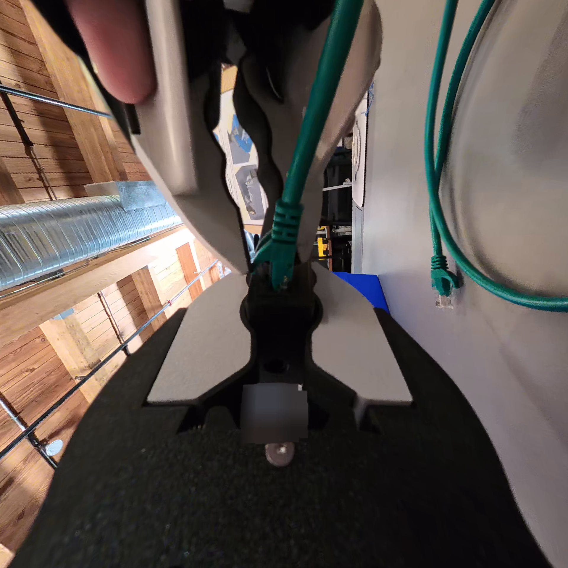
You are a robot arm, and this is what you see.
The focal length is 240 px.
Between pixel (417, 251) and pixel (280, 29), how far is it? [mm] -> 217 mm
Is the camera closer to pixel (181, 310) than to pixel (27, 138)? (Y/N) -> Y
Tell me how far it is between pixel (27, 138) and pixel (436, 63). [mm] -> 3439 mm
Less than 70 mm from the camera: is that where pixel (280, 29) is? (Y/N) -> N
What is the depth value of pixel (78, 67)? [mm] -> 2431 mm
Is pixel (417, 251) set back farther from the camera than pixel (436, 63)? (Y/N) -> Y
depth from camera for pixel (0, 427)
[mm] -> 1989 mm
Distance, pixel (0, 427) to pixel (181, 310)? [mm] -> 3227 mm
